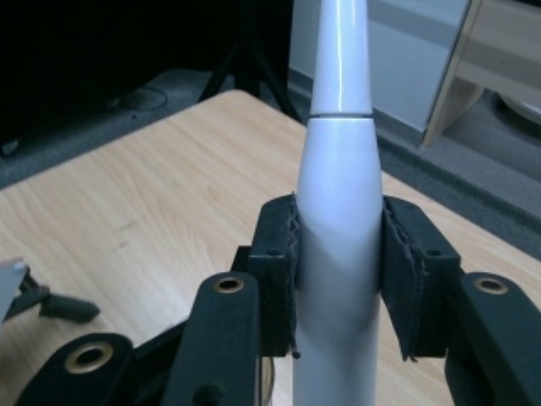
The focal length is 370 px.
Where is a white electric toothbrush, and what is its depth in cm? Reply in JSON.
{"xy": [338, 195], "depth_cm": 8.9}
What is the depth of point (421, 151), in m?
1.49
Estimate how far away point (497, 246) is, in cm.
41.0
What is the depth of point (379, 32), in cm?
136.4
